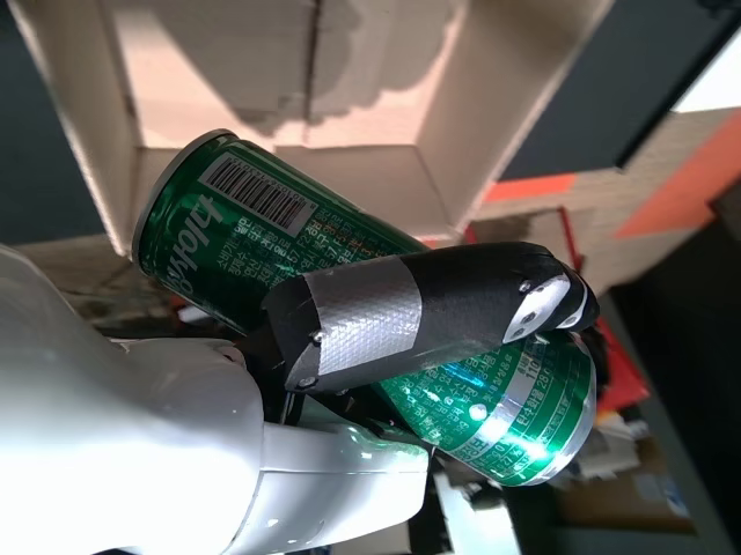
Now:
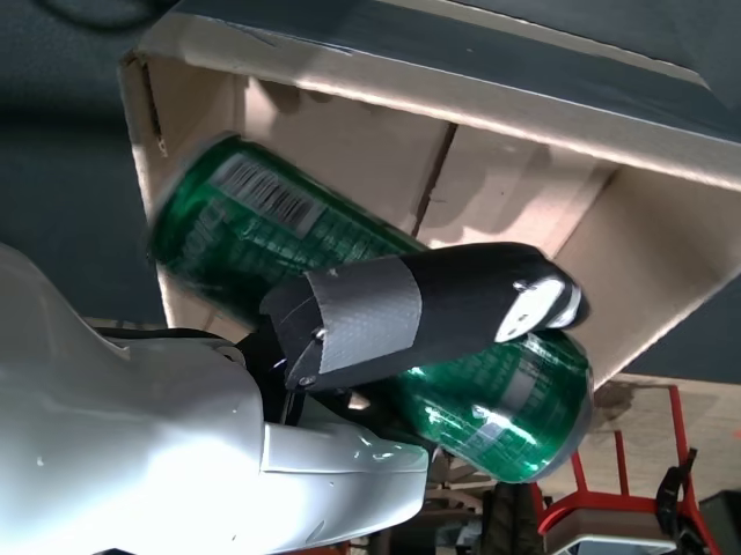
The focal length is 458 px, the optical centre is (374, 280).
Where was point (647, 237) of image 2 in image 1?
[516, 27]
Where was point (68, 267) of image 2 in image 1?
out of view
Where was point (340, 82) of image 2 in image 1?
out of view
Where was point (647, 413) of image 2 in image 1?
[545, 236]
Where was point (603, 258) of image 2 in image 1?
[484, 60]
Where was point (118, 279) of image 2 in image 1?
[9, 200]
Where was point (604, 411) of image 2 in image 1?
hidden
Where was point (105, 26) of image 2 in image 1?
out of view
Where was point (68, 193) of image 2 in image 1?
out of view
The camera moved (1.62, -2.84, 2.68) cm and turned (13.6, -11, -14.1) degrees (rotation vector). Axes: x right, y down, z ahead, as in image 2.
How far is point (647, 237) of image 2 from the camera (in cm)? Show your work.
Same point in image 1: (516, 27)
Lens distortion: small
With the camera's turn undone = (516, 27) rotated by (-13.6, 11, 14.1) degrees = (647, 189)
Shift in y = 189 - 237 = -48 px
Pixels from centre = 189 - 280 = -91 px
Depth = (focal length * move down - pixels from centre * move ahead) / shift = (458 * (-2.84) - (-91) * 2.68) / (-48) = (-1300.72 - (-243.88)) / (-48) = -1056.84 / (-48) = 22.0 cm
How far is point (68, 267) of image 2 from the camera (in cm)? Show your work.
Same point in image 1: out of view, so can't triangulate
Depth by eye ~ 35.3 cm
